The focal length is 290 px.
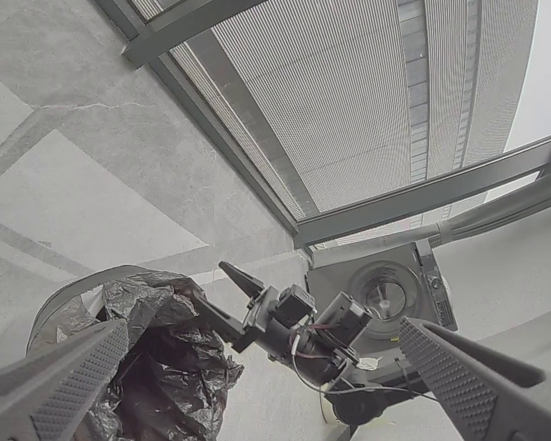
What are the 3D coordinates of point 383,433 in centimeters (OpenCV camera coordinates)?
(64.7, 128.7, 147.9)

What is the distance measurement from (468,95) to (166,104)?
49.51 inches

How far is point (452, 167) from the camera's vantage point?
1.549 metres

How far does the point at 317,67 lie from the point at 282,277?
983mm

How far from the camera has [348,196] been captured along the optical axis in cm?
165.7

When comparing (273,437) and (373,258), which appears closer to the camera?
(273,437)

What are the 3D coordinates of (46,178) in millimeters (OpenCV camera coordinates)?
(-385, -61, 395)

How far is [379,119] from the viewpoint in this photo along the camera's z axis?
1.146 meters

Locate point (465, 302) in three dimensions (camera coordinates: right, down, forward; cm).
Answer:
(125.9, 57.4, 170.3)

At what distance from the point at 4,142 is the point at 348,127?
1.153 metres

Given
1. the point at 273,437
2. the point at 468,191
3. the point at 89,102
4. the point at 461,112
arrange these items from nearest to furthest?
the point at 89,102
the point at 273,437
the point at 461,112
the point at 468,191

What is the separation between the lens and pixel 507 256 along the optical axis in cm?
168.0

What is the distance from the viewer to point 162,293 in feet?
0.946

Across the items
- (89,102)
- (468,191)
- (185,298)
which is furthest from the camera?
(468,191)

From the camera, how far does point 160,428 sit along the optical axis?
0.936 ft

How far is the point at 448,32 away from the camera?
31.25 inches

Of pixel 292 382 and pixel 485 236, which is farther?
pixel 485 236

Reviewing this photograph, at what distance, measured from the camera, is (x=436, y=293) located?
1.486m

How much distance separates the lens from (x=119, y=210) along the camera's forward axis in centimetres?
55.4

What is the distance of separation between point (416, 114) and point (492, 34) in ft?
1.533

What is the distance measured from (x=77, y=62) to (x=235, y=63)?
499 millimetres

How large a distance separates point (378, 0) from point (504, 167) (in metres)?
1.433

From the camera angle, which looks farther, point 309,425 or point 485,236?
point 485,236
